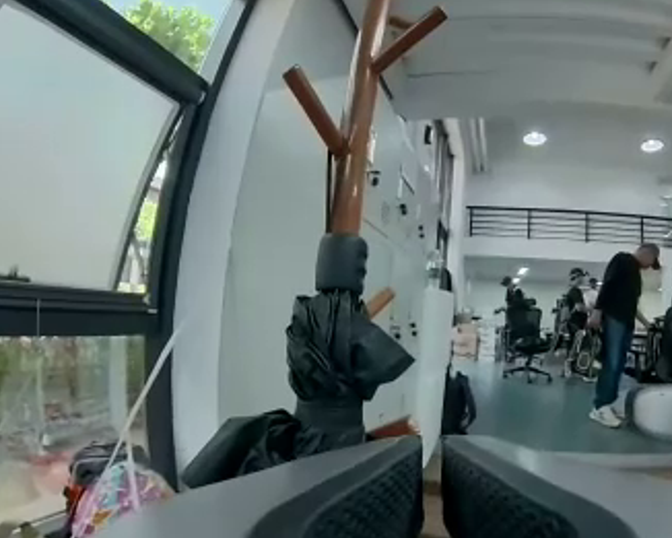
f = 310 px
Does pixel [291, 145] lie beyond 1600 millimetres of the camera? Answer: No.
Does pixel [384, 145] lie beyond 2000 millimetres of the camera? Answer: No.
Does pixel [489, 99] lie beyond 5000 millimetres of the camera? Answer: No.
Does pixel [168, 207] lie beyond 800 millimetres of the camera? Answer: Yes.
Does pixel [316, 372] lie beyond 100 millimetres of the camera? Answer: Yes.
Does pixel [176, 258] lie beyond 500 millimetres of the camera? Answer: Yes.
